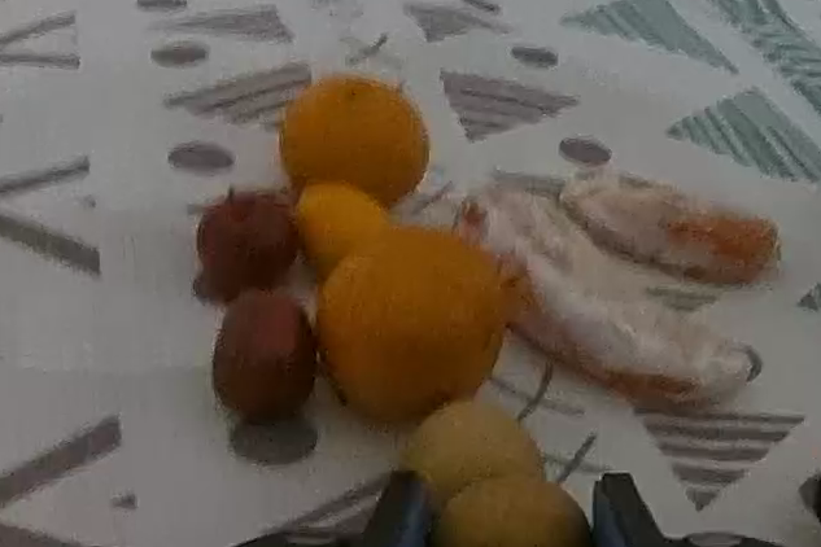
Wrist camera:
Trimming the image upward from its lower edge, which of the yellowish-green fruit @ column 509, row 539 or the small orange @ column 357, row 130 is the last to be trimmed off?
The small orange.
If this photo were flipped left-to-right, would the small orange @ column 357, row 130 be to the left or right of the yellowish-green fruit @ column 509, row 539?
Right.
In a y-up frame laid over the photo, is the y component of the offset vector from the small orange @ column 357, row 130 toward the yellowish-green fruit @ column 509, row 539 negative or positive?
Negative.
Scanning the photo from the right edge inward, does the yellowish-green fruit @ column 509, row 539 show up earlier than the small orange @ column 357, row 130?
Yes.
Does `assert z(the small orange @ column 357, row 130) <= z(the yellowish-green fruit @ column 509, row 539)` pass, with z the distance along the camera's optical axis?
No.
